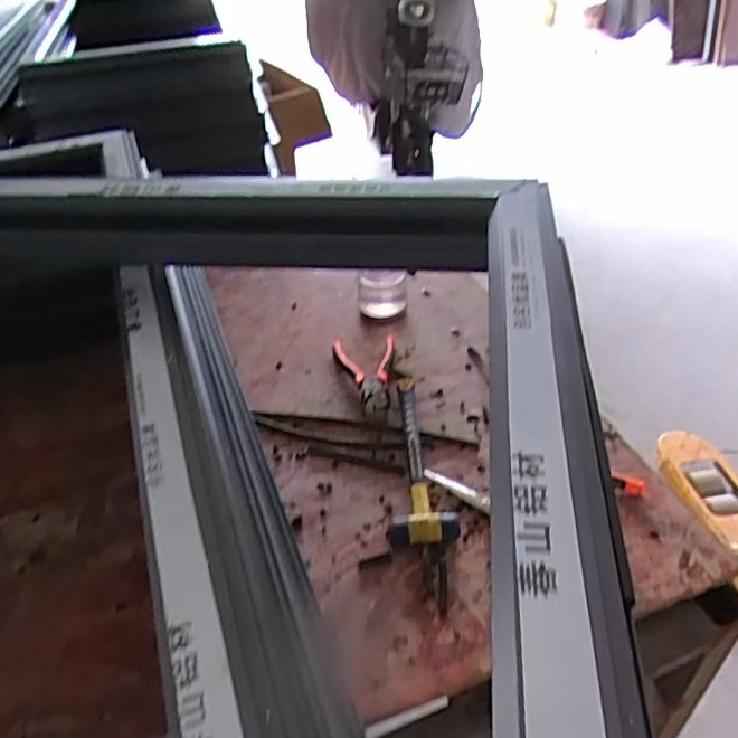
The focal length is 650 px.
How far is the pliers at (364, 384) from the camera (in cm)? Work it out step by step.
Edges: (388, 335), (388, 408)
Physical size parallel to the image plane ≈ 10.7 cm
Size in the image = 408 - 335 = 73 px
Depth = focal length * physical size / size in the image = 650 * 10.7 / 73 = 95.3 cm
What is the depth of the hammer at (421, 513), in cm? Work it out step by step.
Edges: (408, 378), (408, 546)
Physical size parallel to the image plane ≈ 21.0 cm
Size in the image = 546 - 378 = 168 px
Depth = focal length * physical size / size in the image = 650 * 21.0 / 168 = 81.2 cm
